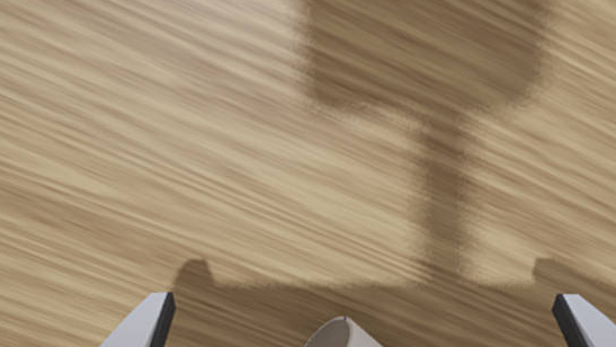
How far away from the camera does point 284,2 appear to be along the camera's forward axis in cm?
13.5

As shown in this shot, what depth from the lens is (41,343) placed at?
17.2cm

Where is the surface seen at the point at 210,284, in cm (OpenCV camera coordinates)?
(-3.1, 3.5, 16.4)

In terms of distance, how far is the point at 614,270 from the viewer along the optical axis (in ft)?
0.53

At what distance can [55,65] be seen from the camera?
0.464ft

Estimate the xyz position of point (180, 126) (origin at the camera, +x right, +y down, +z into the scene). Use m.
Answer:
(-0.036, -0.013, 0.147)

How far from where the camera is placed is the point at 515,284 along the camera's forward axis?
0.533ft

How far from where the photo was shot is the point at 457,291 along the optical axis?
164mm

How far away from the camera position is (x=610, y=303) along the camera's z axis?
0.540ft

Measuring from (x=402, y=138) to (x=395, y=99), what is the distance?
11 mm

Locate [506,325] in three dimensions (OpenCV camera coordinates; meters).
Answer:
(0.064, 0.049, 0.168)

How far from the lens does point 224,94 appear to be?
5.65 inches

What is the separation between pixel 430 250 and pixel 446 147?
0.03 meters

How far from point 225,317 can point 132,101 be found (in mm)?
73

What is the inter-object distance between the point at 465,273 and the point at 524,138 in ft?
0.15

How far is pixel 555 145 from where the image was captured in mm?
147

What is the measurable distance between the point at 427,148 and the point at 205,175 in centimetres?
6.4
